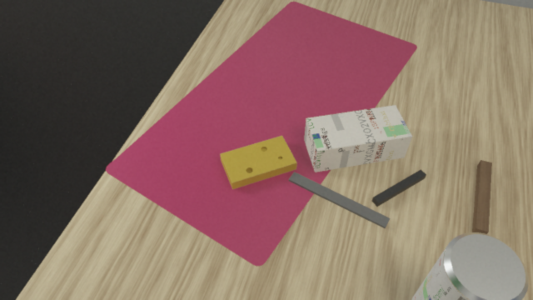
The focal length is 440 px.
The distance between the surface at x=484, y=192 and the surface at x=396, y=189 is 0.104 m.
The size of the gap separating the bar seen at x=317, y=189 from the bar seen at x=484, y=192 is 0.094 m.
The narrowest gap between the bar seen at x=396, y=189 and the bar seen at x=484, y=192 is 0.062 m.
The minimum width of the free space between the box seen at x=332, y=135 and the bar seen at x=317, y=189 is 0.015 m.
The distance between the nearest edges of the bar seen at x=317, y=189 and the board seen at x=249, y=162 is 0.005 m.
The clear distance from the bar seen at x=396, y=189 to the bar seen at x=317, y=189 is 0.009 m.
